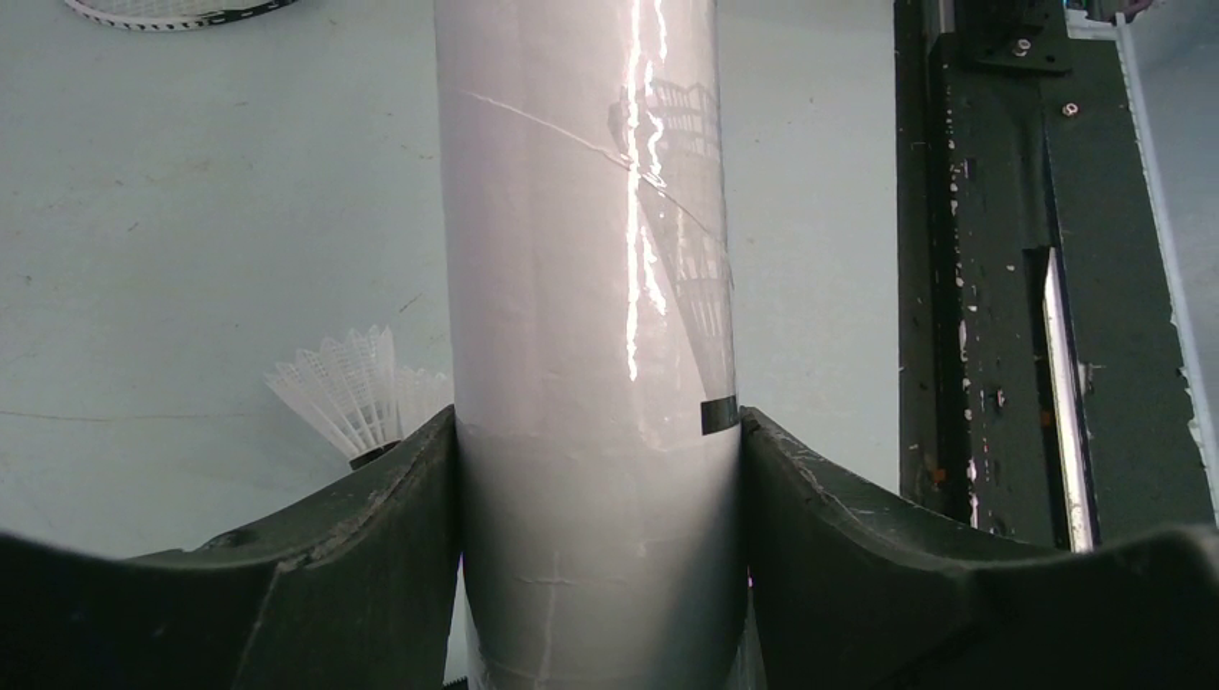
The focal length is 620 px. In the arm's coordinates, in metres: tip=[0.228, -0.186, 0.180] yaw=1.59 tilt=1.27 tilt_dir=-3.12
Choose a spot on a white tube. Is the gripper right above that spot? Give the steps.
White tube: at (590, 283)
Where the gripper would land: (606, 421)
Error right in the picture ≈ -0.001 m
Error up in the picture ≈ 0.009 m
Picture right, in the arm's axes = (cos(yaw), sin(yaw)) = (cos(1.59), sin(1.59)) = (-0.019, 1.000)
Picture up, in the arm's axes = (-sin(yaw), cos(yaw)) = (-1.000, -0.019)
Move = error right × picture right + error up × picture up = -0.001 × (-0.019, 1.000) + 0.009 × (-1.000, -0.019) = (-0.009, -0.001) m
Goal = tip + move = (0.228, -0.186) + (-0.009, -0.001) = (0.219, -0.187) m
Length of the move = √((-0.009)² + (-0.001)²) = 0.009 m
Lined up (within 0.02 m)? 0.009 < 0.02, so yes
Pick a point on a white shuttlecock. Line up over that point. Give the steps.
White shuttlecock: at (365, 401)
Where the gripper would land: (606, 421)
Error right in the picture ≈ -0.119 m
Error up in the picture ≈ 0.049 m
Picture right, in the arm's axes = (cos(yaw), sin(yaw)) = (cos(1.59), sin(1.59)) = (-0.019, 1.000)
Picture up, in the arm's axes = (-sin(yaw), cos(yaw)) = (-1.000, -0.019)
Move = error right × picture right + error up × picture up = -0.119 × (-0.019, 1.000) + 0.049 × (-1.000, -0.019) = (-0.047, -0.120) m
Goal = tip + move = (0.228, -0.186) + (-0.047, -0.120) = (0.181, -0.306) m
Length of the move = √((-0.047)² + (-0.120)²) = 0.129 m
Lined up before moving (within 0.02 m)? 0.129 ≥ 0.02, so no
